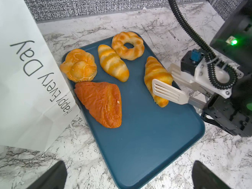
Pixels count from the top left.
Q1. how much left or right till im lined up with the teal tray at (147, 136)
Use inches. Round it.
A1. right: 2

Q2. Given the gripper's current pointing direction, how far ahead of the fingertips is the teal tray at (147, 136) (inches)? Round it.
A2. 7

